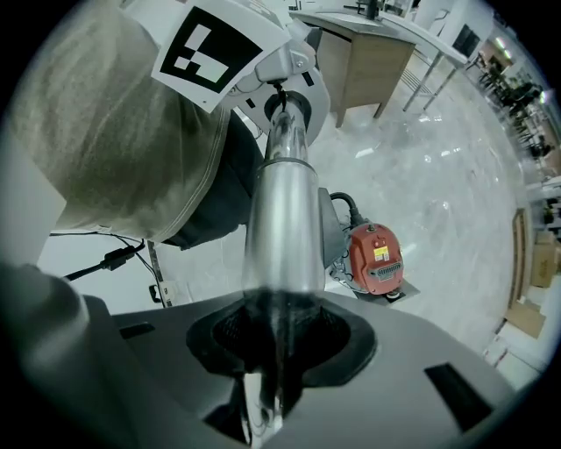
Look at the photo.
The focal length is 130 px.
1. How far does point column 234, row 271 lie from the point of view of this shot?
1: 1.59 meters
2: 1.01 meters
2
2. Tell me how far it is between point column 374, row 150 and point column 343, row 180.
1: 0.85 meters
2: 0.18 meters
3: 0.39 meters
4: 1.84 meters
3
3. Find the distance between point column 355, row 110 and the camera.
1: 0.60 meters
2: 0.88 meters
2
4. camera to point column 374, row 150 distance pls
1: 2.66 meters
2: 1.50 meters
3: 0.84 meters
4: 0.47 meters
3
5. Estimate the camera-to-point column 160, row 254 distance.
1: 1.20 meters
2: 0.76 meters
1
